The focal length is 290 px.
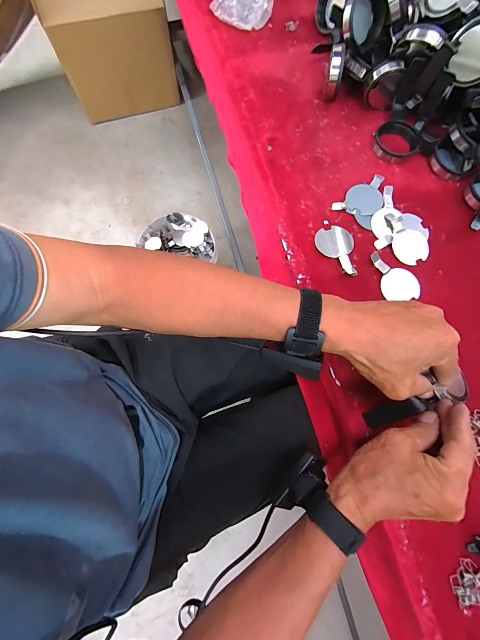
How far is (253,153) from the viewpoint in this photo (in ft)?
1.55

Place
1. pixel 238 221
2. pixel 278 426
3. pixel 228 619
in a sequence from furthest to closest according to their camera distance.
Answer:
pixel 238 221 > pixel 278 426 > pixel 228 619

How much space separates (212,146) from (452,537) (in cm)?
142.4

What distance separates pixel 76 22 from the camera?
1024 millimetres

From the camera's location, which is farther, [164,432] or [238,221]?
[238,221]

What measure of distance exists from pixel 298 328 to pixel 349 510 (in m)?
0.17

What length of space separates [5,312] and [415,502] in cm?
35.2

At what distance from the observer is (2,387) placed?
0.656 feet

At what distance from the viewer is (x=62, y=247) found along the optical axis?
0.24 meters

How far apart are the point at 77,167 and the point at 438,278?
1409 mm

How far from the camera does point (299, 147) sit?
0.46m

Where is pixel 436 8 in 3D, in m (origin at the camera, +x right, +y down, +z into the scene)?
(0.278, -0.441, 0.410)

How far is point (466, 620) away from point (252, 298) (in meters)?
0.40

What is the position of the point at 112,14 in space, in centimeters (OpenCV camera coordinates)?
(-45.1, -107.6, 101.9)

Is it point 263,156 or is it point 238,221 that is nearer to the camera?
point 263,156

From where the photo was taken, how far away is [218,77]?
52.7cm

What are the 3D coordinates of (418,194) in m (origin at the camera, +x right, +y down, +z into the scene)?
(0.272, -0.191, 0.442)

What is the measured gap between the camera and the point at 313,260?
0.41 metres

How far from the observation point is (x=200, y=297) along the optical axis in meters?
0.26

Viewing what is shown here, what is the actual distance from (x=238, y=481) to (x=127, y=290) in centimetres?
30.0

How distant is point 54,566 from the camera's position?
0.22m

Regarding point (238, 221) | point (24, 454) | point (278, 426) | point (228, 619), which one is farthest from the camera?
point (238, 221)
